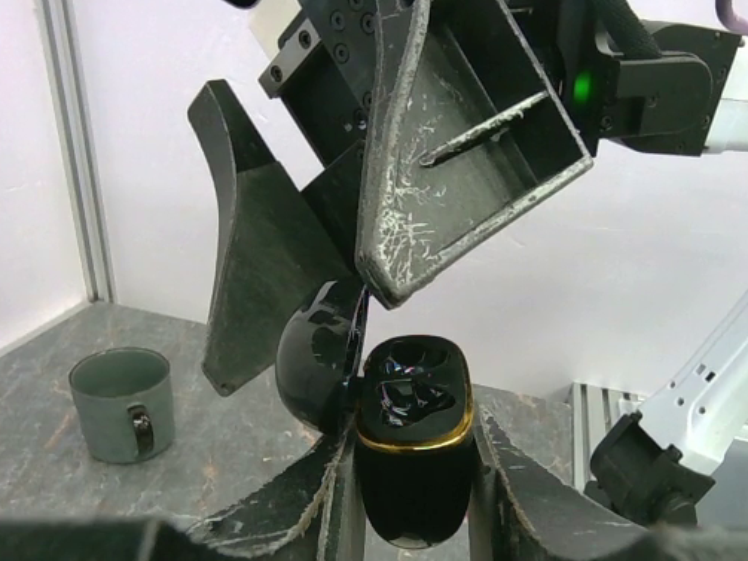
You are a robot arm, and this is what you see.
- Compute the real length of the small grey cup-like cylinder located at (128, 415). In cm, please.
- About 11.8 centimeters.
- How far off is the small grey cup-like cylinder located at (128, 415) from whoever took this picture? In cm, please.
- Maybe 53.7 centimeters.
